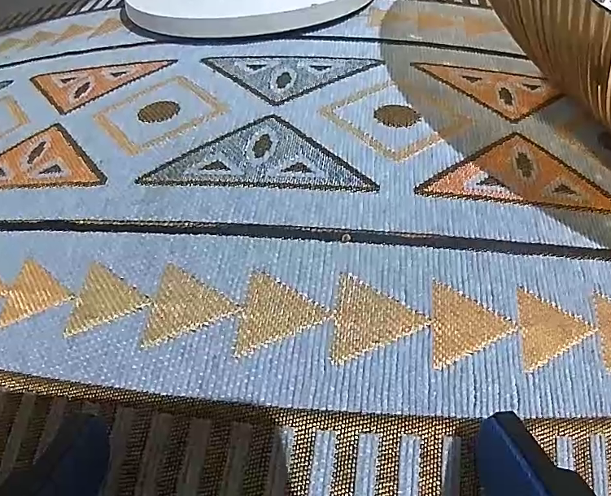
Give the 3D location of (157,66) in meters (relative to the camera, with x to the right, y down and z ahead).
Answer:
(-0.073, -0.091, 0.232)

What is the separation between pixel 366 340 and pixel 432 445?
0.034m

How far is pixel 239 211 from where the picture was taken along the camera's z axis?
167 mm

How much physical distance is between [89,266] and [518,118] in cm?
17.9

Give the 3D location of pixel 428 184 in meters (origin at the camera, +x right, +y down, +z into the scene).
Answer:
(0.043, -0.022, 0.172)

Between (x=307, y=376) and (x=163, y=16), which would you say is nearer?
(x=307, y=376)

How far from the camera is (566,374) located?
0.125 meters

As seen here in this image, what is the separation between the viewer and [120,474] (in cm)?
11.2

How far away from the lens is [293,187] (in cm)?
17.3

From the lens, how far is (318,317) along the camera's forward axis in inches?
5.52

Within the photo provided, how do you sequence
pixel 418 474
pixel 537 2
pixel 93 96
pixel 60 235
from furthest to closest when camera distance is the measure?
pixel 93 96, pixel 60 235, pixel 537 2, pixel 418 474

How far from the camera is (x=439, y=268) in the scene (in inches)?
5.89

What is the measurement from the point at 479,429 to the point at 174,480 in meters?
0.078

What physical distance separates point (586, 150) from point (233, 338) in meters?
0.161

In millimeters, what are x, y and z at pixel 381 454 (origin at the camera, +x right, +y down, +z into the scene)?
(19, 50, 115)

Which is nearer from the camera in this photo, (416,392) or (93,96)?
(416,392)

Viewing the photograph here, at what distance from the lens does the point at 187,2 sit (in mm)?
243

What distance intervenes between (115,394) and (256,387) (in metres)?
0.039

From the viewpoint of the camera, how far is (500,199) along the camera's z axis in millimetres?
167

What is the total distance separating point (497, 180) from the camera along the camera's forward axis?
0.570 ft

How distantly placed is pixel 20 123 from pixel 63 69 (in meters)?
0.047

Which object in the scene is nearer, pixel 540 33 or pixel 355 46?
pixel 540 33

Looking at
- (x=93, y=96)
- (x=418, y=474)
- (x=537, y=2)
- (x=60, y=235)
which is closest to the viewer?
(x=418, y=474)
